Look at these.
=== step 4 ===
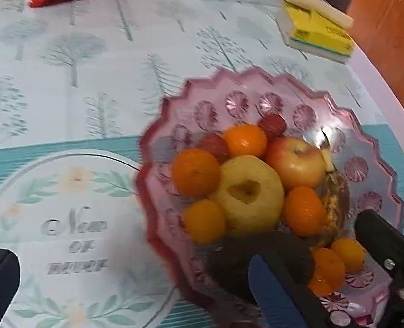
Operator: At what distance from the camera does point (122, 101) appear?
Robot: 13.7 inches
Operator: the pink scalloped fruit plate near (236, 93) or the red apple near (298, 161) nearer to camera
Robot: the red apple
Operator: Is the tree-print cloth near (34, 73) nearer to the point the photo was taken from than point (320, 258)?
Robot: no
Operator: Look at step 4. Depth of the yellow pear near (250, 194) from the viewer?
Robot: 9.9 inches
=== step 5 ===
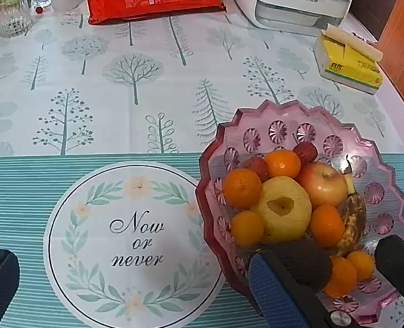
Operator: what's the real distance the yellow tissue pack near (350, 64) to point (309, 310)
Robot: 21.9 inches
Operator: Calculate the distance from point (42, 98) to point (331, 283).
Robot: 17.7 inches
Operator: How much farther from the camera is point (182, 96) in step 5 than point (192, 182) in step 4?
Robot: 8.2 inches
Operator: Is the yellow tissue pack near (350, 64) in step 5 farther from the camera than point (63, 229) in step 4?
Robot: yes
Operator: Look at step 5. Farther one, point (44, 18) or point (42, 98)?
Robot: point (44, 18)
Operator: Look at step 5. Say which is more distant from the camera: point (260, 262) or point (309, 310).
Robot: point (260, 262)
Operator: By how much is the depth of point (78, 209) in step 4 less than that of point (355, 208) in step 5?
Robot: 2.3 inches
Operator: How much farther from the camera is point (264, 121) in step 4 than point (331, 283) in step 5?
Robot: 1.7 inches
